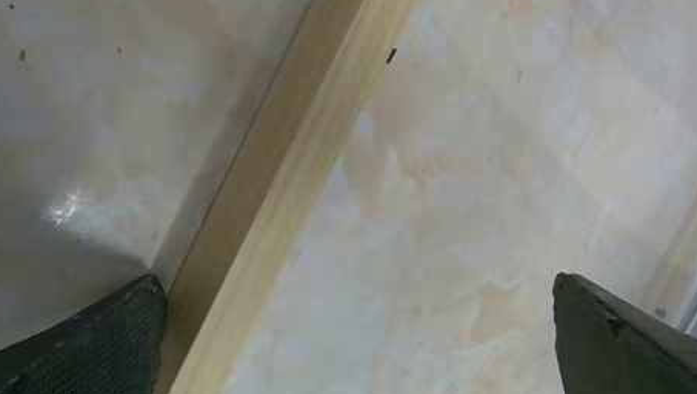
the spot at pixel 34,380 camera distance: 88 mm.
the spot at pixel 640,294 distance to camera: 383 mm.
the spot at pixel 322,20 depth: 150 mm.
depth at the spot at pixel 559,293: 143 mm.
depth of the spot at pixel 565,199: 273 mm.
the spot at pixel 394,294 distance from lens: 215 mm.
